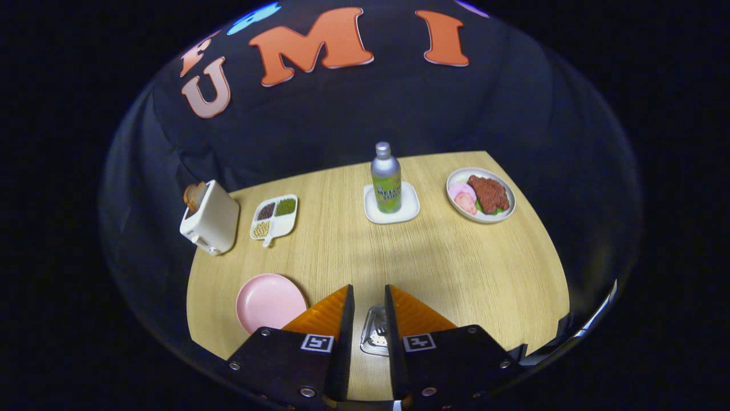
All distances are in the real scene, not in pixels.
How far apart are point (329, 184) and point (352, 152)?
181 mm

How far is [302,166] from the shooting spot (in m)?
0.71

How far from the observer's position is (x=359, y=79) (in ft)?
1.31

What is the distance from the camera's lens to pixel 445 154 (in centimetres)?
59.1

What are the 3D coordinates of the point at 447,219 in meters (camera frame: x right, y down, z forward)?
(0.180, 0.017, 0.413)

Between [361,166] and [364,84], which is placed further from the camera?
[361,166]

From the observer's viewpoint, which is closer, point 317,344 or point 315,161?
point 317,344

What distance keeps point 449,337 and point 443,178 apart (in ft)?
1.69

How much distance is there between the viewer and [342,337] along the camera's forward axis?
7.5 centimetres

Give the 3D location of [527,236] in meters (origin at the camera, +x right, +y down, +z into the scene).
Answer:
(0.378, 0.063, 0.331)

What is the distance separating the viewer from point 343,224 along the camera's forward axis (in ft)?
1.51

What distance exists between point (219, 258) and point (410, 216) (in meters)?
0.59

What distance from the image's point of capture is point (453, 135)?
57.0 cm

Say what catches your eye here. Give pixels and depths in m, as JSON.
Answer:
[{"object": "toaster", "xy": [210, 218], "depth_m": 0.373}, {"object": "metal cutlery holder", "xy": [373, 337], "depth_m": 0.250}, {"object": "pink plate", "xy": [267, 299], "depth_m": 0.332}, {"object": "wooden table", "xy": [444, 262], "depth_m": 0.345}, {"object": "white coaster", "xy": [408, 210], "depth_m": 0.447}, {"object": "drink bottle", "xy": [386, 178], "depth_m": 0.351}]

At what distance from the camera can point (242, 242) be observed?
1.520 feet

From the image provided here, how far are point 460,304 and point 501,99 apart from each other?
0.71 m

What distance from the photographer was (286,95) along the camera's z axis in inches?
16.69
